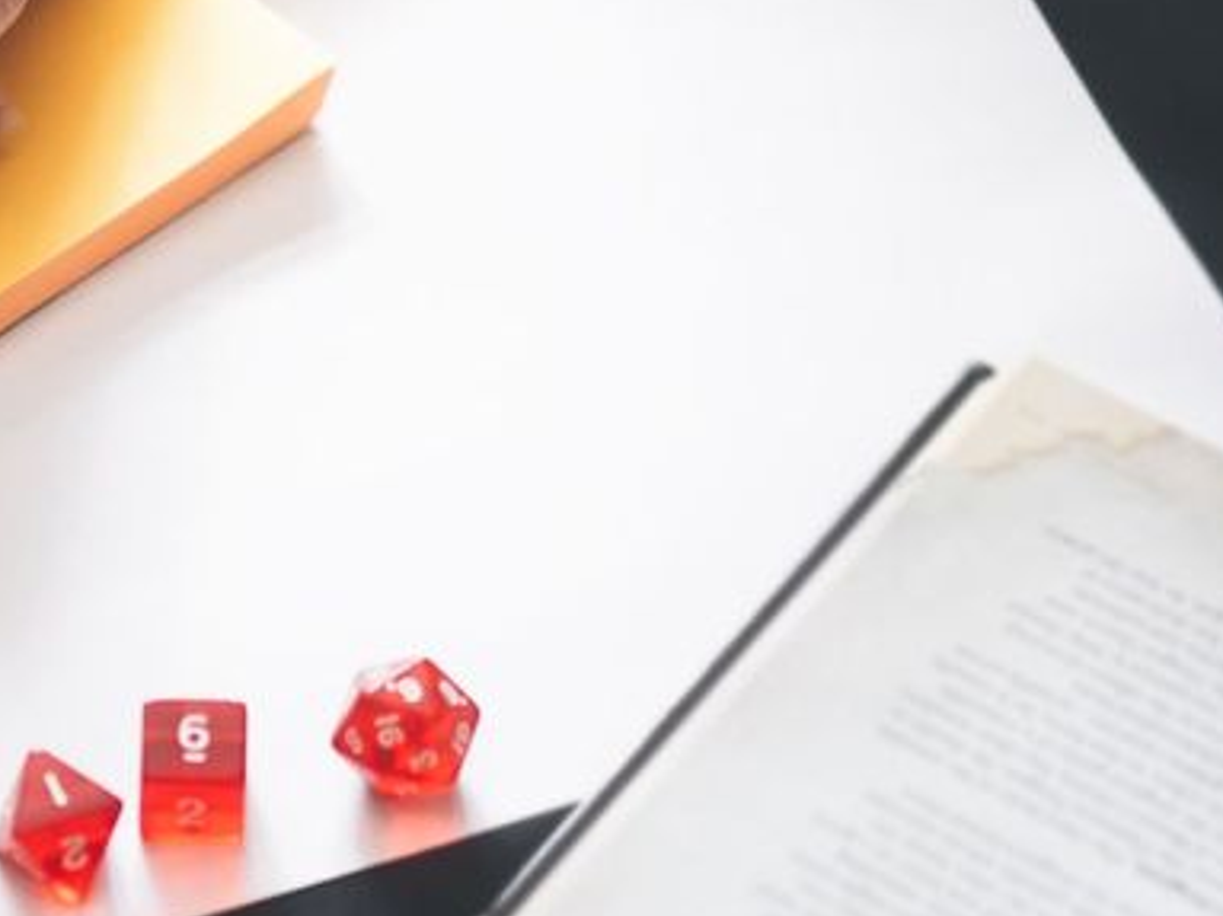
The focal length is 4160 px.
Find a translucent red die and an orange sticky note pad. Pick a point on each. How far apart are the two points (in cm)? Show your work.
Translucent red die: pixel (407, 729), depth ≈ 57.5 cm
Orange sticky note pad: pixel (78, 148), depth ≈ 64.0 cm
Gap across the image ≈ 9.4 cm
Depth gap = 64.0 − 57.5 = 6.5 cm
Total distance = √(gap across the image² + depth gap²) = √(9.4² + 6.5²) = 11.4 cm
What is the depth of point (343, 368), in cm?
62.5
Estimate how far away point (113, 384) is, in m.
0.623
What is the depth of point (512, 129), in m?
0.657
